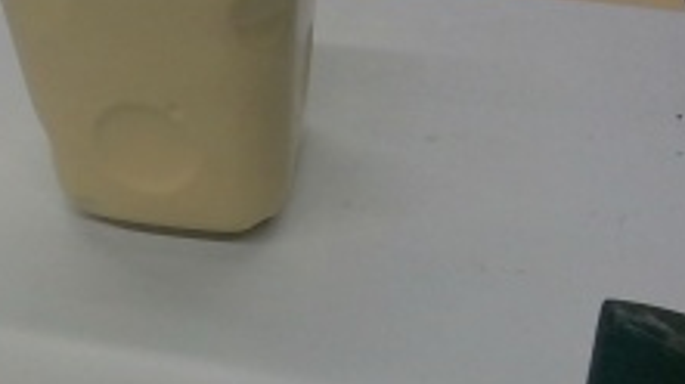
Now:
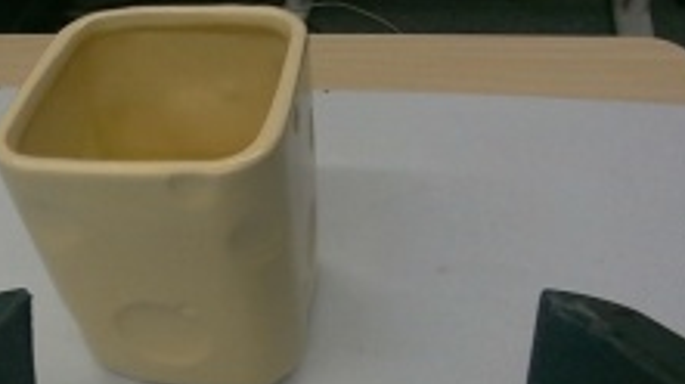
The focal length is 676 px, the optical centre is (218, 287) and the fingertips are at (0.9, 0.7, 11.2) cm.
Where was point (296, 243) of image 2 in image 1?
[295, 60]
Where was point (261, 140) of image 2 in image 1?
out of view
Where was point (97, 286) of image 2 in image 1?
[77, 82]
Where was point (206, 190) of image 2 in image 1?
out of view
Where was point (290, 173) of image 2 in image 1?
out of view
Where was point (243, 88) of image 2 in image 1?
out of view
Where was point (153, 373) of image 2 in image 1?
[126, 206]
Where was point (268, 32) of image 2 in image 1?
out of view
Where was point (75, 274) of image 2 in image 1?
[54, 63]
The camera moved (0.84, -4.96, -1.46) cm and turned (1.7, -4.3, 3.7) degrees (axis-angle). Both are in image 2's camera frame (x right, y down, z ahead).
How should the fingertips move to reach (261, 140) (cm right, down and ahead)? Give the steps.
Match in image 1: out of view, so can't triangulate
Depth ≈ 16.7 cm
Right of the camera = (x - centre x) · depth / focal length = (261 - 218) · 16.7 / 676 = 1.1 cm
Down from the camera = (y - centre y) · depth / focal length = (140 - 287) · 16.7 / 676 = -3.6 cm
From the fingertips = (right, down, depth) - fingertips = (1.1, -3.6, 16.7) - (0.9, 0.7, 11.2) = (0.2, -4.3, 5.5) cm
Between the fingers? no
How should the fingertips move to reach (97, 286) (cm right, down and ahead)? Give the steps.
Match in image 1: (77, 82)
Lens distortion: small
With the camera's turn undone = (77, 82) rotated by (-1.7, 4.3, -3.7) degrees = (118, 114)
Disparity in y = 114 - 286 = -172 px
Pixels from centre = 114 - 287 = -173 px
Depth = (focal length · move down - pixels from centre · move ahead) / disparity = (676 · (-4.96) - (-173) · (-1.46)) / (-172) = (-3352.96 - 252.58) / (-172) = -3605.54 / (-172) = 21.0 cm
Right of the camera = (x - centre x) · depth / focal length = (97 - 218) · 21.0 / 676 = -3.8 cm
Down from the camera = (y - centre y) · depth / focal length = (286 - 287) · 21.0 / 676 = 0.0 cm
From the fingertips = (right, down, depth) - fingertips = (-3.8, 0.0, 21.0) - (0.9, 0.7, 11.2) = (-4.7, -0.7, 9.8) cm
Between the fingers? no
